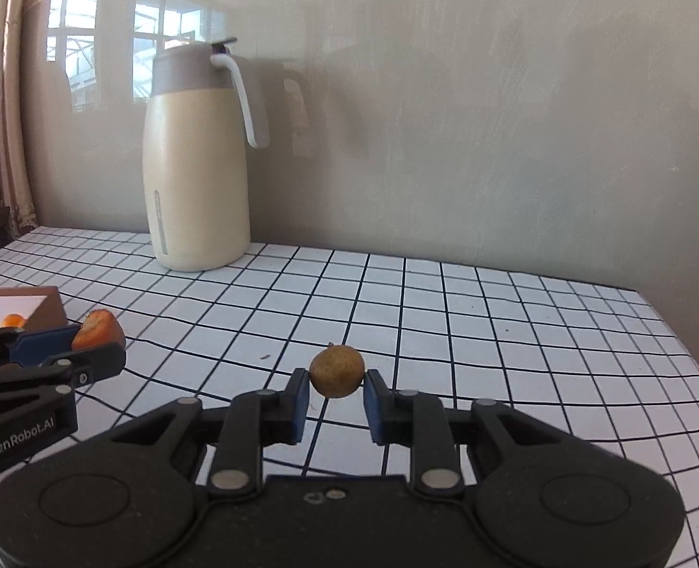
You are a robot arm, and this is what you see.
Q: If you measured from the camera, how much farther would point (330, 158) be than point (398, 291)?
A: 6.8cm behind.
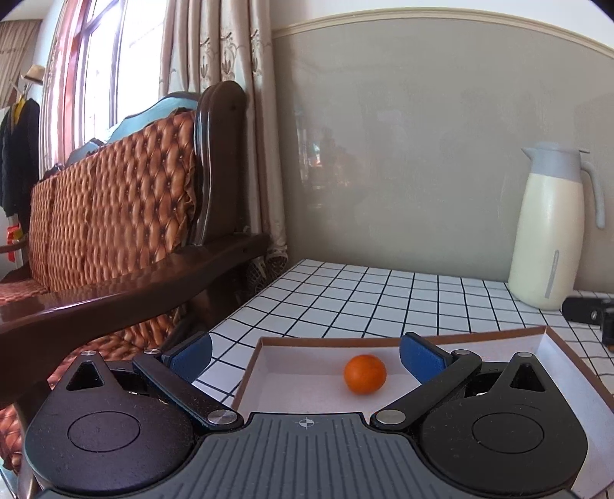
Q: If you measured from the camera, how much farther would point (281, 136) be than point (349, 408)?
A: 38.0cm behind.
